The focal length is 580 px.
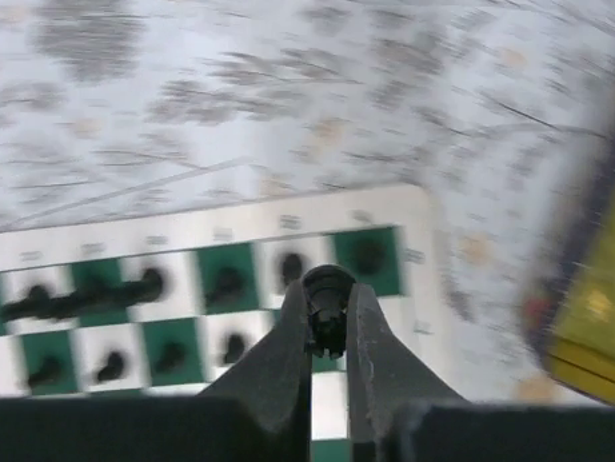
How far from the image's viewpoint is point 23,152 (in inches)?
12.74

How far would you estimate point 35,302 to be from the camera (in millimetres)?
323

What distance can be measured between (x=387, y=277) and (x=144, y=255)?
131 mm

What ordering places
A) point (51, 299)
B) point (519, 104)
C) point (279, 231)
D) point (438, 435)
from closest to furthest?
1. point (438, 435)
2. point (519, 104)
3. point (279, 231)
4. point (51, 299)

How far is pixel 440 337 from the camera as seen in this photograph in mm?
295

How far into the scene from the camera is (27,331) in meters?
0.333

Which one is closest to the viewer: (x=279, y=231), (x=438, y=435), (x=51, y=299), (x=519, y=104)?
(x=438, y=435)

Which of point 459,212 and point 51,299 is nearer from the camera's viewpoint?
point 459,212

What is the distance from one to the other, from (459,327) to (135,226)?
180 millimetres

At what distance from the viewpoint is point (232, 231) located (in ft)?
1.007

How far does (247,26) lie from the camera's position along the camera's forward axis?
0.295 meters

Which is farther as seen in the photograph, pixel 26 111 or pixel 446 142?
pixel 26 111

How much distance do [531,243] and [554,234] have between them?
0.47 inches

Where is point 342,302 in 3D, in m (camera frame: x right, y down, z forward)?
(0.008, 0.016, 0.127)

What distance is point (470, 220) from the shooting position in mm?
287

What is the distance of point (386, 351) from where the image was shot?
9.6 centimetres

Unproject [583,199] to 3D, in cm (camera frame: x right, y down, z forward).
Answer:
(13.6, -1.5, 27.6)

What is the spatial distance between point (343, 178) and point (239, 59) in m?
0.081

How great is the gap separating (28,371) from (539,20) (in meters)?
0.332

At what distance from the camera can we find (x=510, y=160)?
280 mm

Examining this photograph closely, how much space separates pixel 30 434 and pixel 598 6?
30.3cm

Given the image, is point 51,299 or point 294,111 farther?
point 51,299

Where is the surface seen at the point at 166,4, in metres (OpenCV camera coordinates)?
(-0.073, -0.117, 0.301)
